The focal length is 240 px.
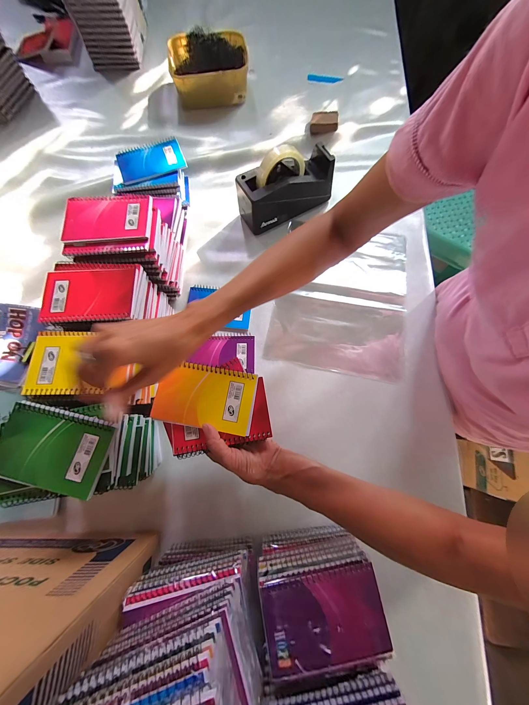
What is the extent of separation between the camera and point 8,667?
6.66 inches

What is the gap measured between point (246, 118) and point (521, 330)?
0.839 meters

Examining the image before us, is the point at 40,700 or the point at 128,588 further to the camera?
the point at 128,588

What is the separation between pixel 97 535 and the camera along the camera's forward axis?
1.244ft

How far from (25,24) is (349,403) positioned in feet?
4.960

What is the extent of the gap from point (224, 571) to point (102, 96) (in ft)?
3.645

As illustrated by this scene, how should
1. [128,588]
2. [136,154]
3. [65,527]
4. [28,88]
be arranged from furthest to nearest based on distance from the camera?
[28,88] → [136,154] → [65,527] → [128,588]

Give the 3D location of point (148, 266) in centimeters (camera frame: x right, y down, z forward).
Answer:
(-18.9, -14.0, 39.3)

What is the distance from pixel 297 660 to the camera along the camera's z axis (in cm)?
26.0

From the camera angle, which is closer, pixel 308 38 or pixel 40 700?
pixel 40 700

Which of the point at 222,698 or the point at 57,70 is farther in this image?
the point at 57,70

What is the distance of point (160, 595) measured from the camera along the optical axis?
10.78 inches

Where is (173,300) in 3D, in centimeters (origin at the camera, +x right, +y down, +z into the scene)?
(-18.7, -10.7, 49.3)

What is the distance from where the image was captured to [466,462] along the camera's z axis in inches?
40.54

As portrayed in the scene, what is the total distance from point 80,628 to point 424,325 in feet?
2.048

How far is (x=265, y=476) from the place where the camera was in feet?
1.024

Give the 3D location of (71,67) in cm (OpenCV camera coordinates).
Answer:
(-55.2, -81.8, 68.9)

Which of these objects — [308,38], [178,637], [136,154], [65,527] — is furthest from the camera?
[308,38]

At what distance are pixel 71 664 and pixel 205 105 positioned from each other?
1.041 m

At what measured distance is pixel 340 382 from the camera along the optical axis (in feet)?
1.475

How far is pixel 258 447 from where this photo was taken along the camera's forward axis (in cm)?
32.3

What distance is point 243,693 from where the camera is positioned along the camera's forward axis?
208 mm

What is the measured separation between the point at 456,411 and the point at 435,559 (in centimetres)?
27.8
